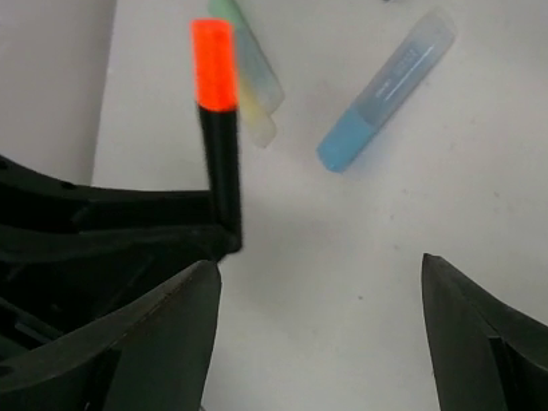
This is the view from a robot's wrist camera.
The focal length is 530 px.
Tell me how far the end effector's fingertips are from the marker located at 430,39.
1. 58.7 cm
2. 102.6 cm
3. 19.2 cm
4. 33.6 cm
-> 3
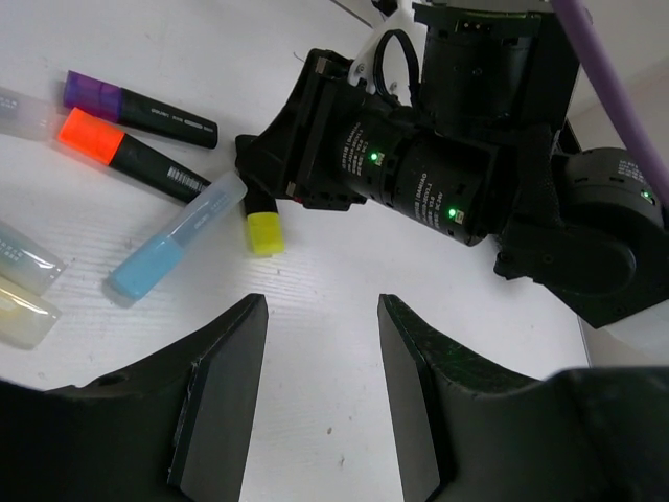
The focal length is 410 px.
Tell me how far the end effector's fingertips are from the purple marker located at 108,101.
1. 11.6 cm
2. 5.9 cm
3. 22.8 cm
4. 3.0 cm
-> 3
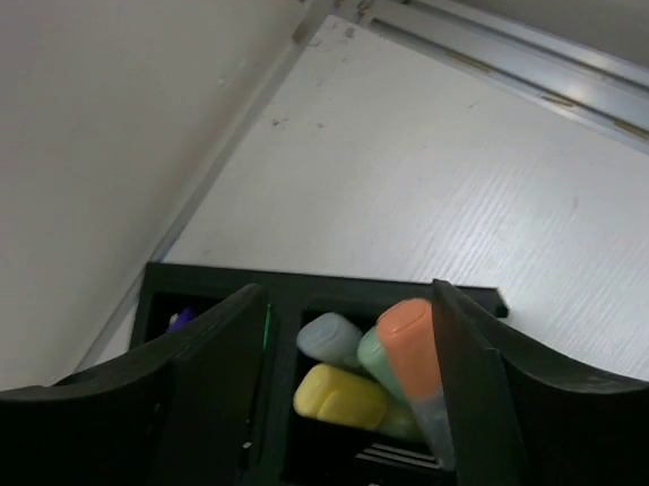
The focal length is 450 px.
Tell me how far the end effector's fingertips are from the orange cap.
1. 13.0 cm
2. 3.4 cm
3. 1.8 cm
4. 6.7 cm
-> 2
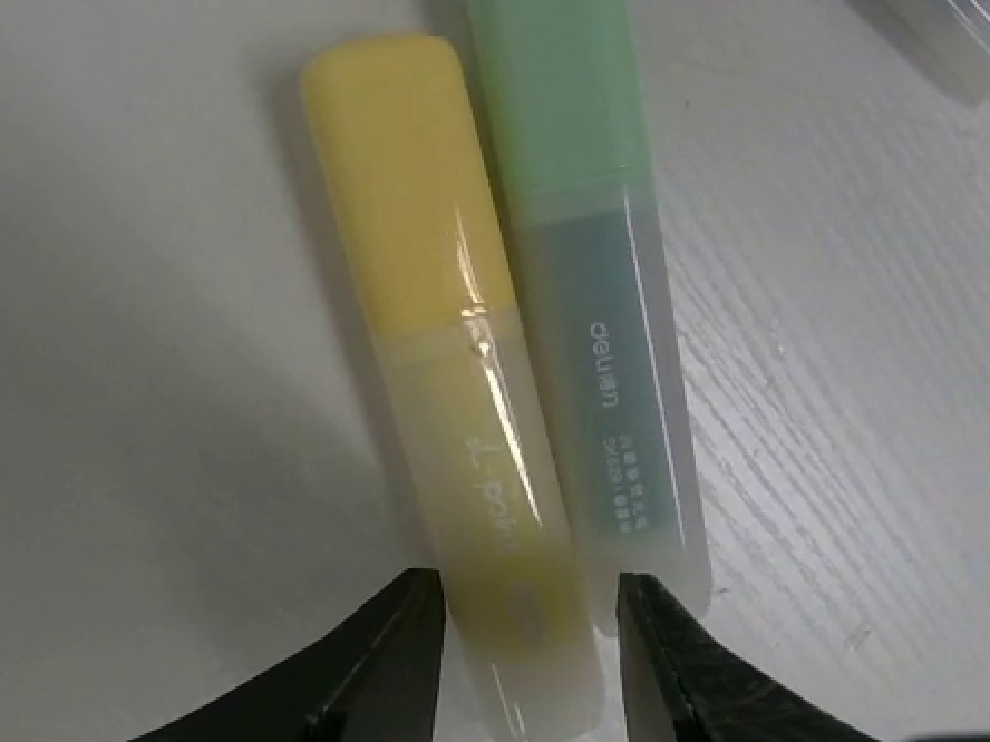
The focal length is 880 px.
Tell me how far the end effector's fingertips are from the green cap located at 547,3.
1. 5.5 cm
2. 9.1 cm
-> 2
